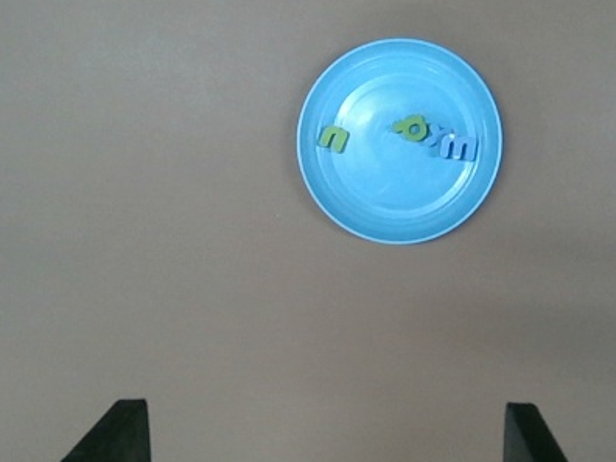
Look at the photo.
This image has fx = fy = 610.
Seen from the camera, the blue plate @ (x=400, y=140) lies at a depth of 61 centimeters.
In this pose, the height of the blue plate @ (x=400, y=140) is 2 centimeters.
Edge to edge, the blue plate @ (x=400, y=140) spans 20 centimeters.
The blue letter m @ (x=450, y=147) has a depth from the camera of 60 centimeters.
